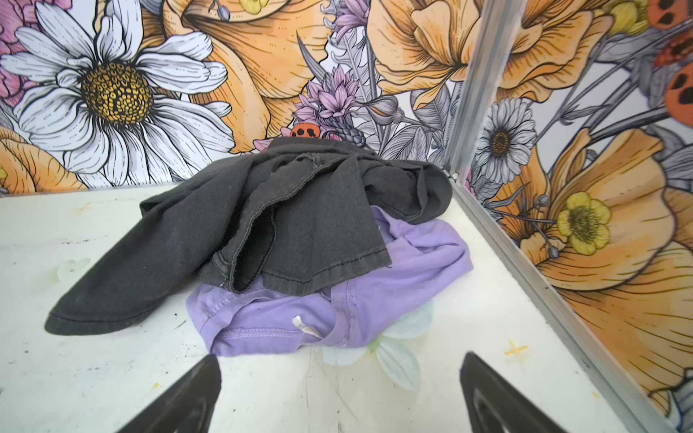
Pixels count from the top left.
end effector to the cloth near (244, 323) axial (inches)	4.2
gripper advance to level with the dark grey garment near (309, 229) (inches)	6.3
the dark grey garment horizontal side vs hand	left
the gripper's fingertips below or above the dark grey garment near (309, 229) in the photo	below
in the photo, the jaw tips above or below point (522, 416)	above
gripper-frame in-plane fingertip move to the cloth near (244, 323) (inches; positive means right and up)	-3.5, -3.6
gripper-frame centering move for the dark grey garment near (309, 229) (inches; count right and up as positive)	-1.1, -1.0
